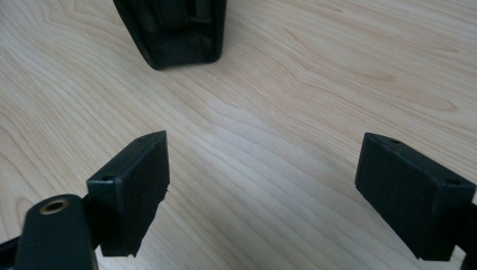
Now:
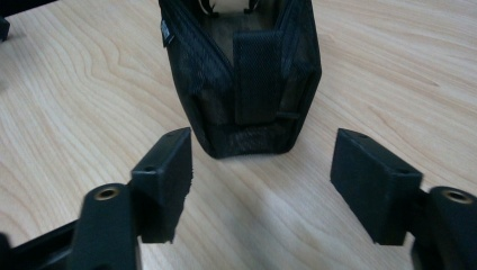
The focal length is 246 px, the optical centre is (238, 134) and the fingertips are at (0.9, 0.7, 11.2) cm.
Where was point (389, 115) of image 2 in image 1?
[300, 33]
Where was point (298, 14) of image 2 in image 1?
out of view
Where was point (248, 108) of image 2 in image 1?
[165, 10]
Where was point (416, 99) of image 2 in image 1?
[323, 21]
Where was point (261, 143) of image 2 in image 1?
[190, 51]
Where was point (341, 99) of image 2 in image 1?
[264, 25]
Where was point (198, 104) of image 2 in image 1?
[130, 10]
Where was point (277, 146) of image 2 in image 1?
[204, 54]
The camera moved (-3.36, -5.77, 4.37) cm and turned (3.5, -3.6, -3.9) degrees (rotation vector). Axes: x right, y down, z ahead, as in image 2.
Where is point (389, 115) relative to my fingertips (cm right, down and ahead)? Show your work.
In image 1: (300, 33)
Lens distortion: small
Corrected for the turn = (300, 33) rotated by (-3.5, 3.6, 3.9) degrees = (321, 53)
Shift in x = 321 − 389 = -68 px
Pixels from centre = 321 − 238 = 83 px
Depth = (focal length × move right − pixels from centre × move ahead) ÷ shift = (246 × (-3.36) − 83 × 4.37) ÷ (-68) = (-826.56 − 362.71) ÷ (-68) = -1189.27 ÷ (-68) = 17.5 cm
Right of the camera ≈ 10.9 cm
Down from the camera ≈ -1.4 cm
Offset = (right, down, depth) − fingertips = (10.9, -1.4, 17.5) − (0.9, 0.7, 11.2) = (10.0, -2.1, 6.3) cm
Between the fingers? no
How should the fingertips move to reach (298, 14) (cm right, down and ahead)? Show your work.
In image 1: out of view, so can't triangulate
Depth by eye ≈ 11.8 cm
Right of the camera = (x − centre x) × depth ÷ focal length = (298 − 238) × 11.8 ÷ 246 = 2.9 cm
Down from the camera = (y − centre y) × depth ÷ focal length = (14 − 134) × 11.8 ÷ 246 = -5.8 cm
Offset = (right, down, depth) − fingertips = (2.9, -5.8, 11.8) − (0.9, 0.7, 11.2) = (2.0, -6.5, 0.6) cm
Between the fingers? no
